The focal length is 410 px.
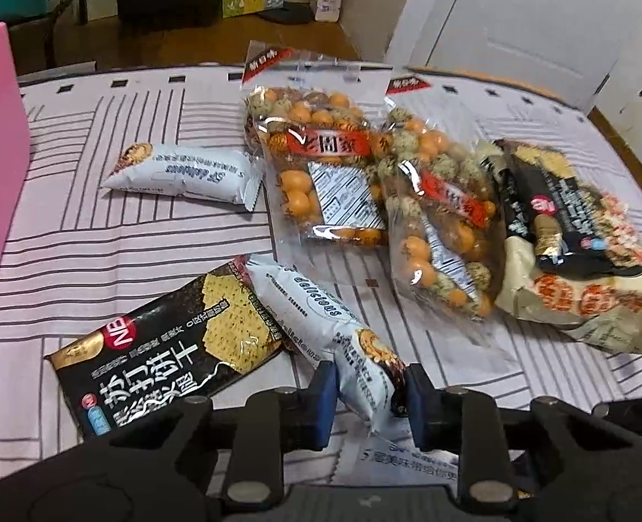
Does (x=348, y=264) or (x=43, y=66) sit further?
(x=43, y=66)

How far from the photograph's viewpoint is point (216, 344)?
18.6 centimetres

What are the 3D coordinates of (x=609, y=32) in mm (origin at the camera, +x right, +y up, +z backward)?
(1047, 884, -1092)

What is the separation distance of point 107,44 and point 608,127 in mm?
1945

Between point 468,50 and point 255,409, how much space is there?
1381 millimetres

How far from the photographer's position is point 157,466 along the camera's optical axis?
0.06 meters

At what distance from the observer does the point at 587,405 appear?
209mm

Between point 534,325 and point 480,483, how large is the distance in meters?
0.21

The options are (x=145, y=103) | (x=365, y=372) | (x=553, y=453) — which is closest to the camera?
(x=553, y=453)

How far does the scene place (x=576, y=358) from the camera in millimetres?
229

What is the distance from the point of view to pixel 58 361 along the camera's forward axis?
0.17 metres

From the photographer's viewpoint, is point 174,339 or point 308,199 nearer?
point 174,339

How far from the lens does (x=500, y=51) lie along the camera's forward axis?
1175 mm

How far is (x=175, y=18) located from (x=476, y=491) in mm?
1545

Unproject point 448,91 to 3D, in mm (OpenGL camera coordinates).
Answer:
(131, 182, -400)

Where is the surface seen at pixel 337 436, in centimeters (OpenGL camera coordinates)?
(0.6, -8.2, -18.1)

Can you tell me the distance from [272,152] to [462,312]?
148 millimetres

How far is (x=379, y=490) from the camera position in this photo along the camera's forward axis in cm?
5.9

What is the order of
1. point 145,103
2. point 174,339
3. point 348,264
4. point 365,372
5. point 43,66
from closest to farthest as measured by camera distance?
point 365,372, point 174,339, point 348,264, point 145,103, point 43,66

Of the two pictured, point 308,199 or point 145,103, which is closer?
point 308,199

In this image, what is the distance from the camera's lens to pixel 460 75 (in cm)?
43.1

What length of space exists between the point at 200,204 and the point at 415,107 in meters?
0.16

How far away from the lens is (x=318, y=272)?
23.5cm
